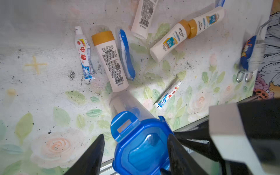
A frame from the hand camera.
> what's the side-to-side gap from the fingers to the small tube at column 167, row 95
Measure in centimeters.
From here, 8.9 centimeters right.
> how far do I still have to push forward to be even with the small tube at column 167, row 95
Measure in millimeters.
It's 181 millimeters.
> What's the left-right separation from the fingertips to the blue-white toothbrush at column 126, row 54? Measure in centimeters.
It comes to 2.3 centimeters left.
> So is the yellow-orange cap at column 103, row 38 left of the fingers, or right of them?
Left, judging by the image.
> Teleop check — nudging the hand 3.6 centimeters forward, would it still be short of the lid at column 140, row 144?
No.
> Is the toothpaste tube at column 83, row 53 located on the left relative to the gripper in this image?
Yes.
